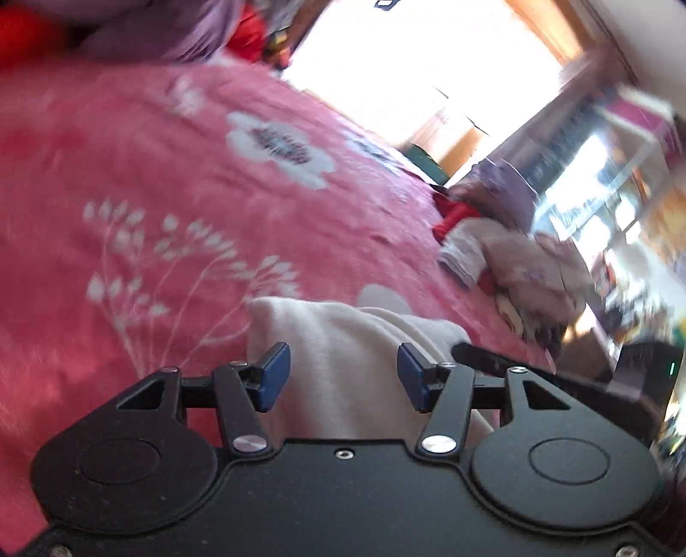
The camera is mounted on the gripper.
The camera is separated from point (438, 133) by 125 inches.
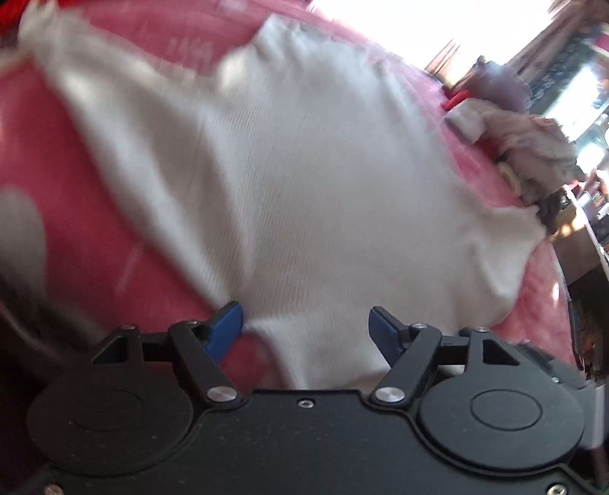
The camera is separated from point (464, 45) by 93 inches.
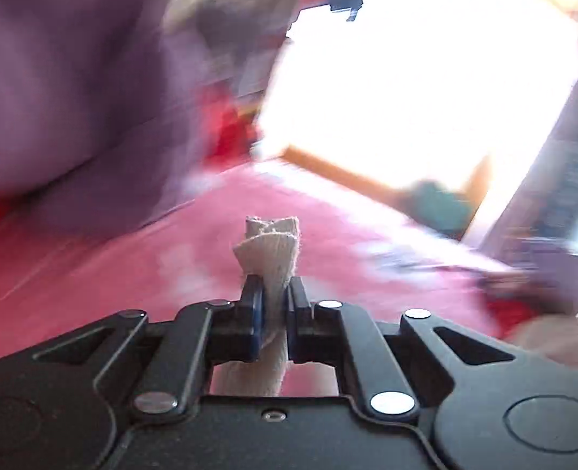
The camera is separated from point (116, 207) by 22 inches.
